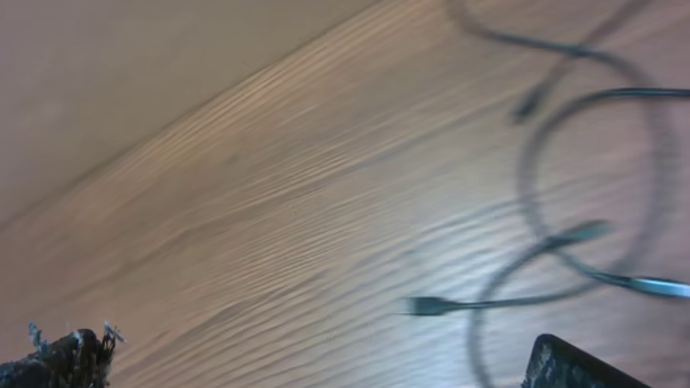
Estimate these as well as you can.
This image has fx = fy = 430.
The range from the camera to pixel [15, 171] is 54.3 cm.
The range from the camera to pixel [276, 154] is 46.4 cm.
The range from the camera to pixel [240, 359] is 40.7 cm.
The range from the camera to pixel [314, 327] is 38.5 cm.
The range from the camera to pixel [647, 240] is 30.4 cm.
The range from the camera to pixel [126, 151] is 56.5 cm.
